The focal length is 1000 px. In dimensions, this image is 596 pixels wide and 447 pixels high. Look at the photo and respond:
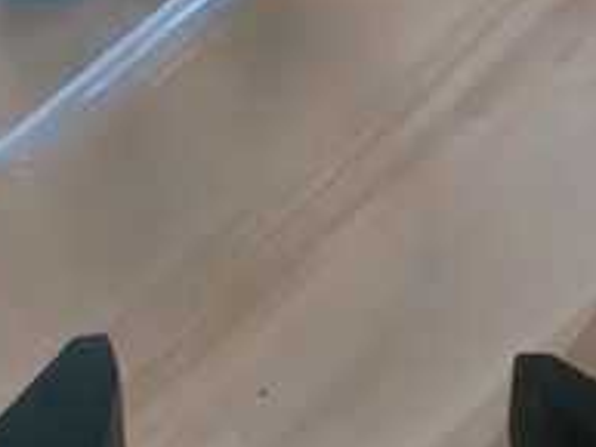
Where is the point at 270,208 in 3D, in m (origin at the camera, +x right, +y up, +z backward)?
(-0.008, 0.004, -0.291)

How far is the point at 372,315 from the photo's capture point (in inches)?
11.46

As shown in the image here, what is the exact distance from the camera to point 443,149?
296 mm

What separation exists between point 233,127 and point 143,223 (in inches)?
1.49

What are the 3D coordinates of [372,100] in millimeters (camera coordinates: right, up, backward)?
(22, 36, -295)

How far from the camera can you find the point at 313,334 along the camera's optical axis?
0.289m

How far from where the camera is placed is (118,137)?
28.9 centimetres

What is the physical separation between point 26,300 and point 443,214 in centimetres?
12.2

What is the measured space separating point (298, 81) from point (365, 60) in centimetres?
2.1

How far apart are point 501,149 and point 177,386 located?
118mm

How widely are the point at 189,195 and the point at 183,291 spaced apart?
2.8cm

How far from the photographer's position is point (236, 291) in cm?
28.8

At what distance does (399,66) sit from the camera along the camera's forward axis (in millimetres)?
296

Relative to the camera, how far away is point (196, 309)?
0.287 m

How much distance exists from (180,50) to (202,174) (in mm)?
37

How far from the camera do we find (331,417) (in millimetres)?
288

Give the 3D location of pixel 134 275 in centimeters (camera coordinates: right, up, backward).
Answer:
(-4.7, -1.5, -28.6)

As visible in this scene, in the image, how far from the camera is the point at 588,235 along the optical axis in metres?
0.297
